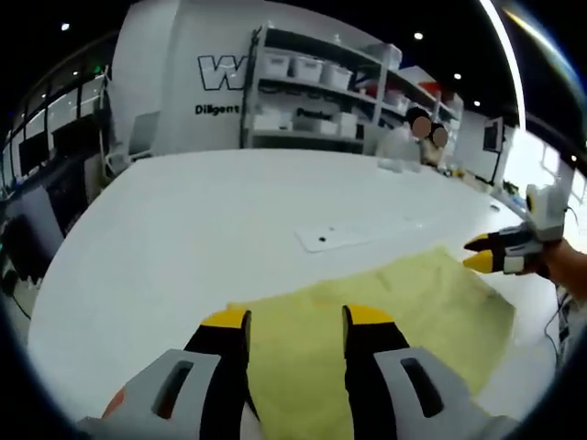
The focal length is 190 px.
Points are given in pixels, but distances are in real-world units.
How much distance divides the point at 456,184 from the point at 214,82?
2.50 metres

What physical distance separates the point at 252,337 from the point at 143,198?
0.37 meters

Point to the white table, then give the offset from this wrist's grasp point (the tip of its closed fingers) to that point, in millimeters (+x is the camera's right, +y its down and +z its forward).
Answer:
[202, 229], offset (-139, -35, 140)

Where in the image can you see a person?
(427, 137)

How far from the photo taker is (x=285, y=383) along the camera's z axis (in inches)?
4.10

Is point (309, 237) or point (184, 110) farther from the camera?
point (184, 110)

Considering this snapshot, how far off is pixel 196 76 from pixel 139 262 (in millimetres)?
2350

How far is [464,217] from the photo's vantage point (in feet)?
1.49

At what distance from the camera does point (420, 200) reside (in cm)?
50.2

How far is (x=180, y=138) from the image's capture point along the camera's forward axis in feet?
6.02

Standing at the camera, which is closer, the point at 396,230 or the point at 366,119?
the point at 396,230

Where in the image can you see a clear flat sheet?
[358, 234]

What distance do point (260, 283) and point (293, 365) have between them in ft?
0.32

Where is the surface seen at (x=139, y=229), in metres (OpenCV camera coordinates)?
(-0.252, 0.017, 0.236)

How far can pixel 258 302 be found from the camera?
0.570ft

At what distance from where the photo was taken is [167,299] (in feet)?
0.51

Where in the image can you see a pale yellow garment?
(414, 303)

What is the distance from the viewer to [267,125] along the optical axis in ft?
5.60

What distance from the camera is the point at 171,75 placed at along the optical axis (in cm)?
137.5

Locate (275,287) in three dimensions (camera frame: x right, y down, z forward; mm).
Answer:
(-24, 72, 198)

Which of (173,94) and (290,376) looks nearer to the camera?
(290,376)
